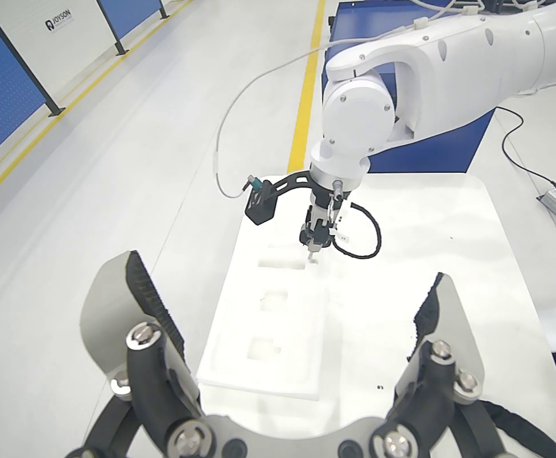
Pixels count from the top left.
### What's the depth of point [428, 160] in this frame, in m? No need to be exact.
Maybe 0.73 m.

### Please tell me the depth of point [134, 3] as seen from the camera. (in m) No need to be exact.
Close to 3.90 m.

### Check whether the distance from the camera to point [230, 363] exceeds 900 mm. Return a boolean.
false

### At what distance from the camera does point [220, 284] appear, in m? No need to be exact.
The camera is 1.29 m from point [220, 284].

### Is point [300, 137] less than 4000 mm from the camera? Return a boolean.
true

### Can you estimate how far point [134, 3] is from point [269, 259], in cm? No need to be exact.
Somewhere around 495 cm.

